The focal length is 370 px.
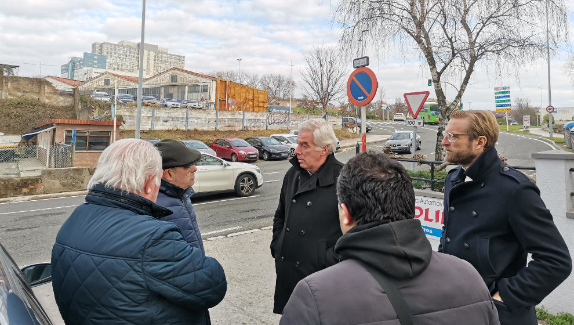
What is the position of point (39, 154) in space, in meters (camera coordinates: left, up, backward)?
(13.57, 0.46, -20.55)

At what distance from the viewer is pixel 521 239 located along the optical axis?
2.03 m

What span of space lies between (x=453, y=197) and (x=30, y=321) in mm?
2270

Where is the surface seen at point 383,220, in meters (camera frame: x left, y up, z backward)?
(-0.34, -0.20, -1.31)

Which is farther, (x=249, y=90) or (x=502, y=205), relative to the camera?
(x=249, y=90)

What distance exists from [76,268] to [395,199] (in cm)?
146

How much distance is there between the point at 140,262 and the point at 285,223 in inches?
53.4

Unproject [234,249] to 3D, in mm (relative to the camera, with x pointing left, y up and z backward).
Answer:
(920, -1530, -6566)

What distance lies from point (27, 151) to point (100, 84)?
5175 centimetres

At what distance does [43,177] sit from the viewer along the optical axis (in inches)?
538

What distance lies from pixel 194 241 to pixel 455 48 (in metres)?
9.87

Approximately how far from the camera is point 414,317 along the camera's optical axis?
1177 mm

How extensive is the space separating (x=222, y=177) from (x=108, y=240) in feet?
34.2

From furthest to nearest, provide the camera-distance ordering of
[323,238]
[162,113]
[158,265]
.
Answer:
[162,113]
[323,238]
[158,265]

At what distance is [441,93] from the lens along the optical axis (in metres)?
10.9

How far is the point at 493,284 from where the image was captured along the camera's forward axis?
209cm

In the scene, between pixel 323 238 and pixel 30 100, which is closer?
pixel 323 238

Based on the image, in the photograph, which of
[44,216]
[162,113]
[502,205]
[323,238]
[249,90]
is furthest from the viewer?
[249,90]

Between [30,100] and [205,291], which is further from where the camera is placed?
[30,100]

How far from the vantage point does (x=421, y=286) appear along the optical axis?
1211 millimetres

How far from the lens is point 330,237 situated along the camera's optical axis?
2.61m

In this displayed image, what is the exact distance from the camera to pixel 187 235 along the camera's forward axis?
8.16 ft

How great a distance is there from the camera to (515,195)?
6.81ft
